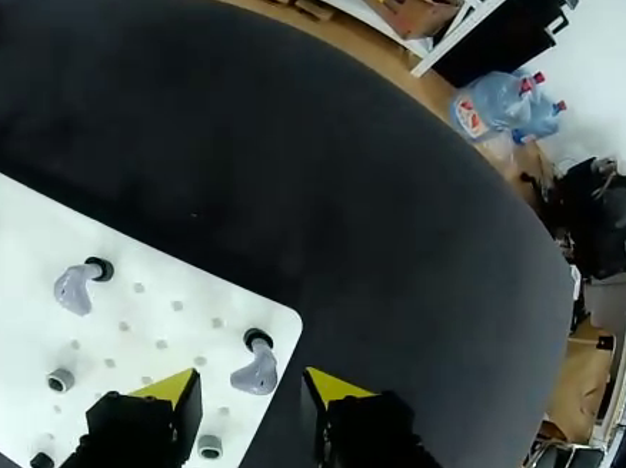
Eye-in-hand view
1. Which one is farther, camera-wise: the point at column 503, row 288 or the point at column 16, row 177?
The point at column 503, row 288.
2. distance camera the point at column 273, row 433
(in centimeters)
13.1 cm.
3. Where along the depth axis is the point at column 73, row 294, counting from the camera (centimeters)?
8.1 cm.
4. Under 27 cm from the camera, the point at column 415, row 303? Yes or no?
Yes.
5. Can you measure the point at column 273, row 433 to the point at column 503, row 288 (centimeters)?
20.1 cm.
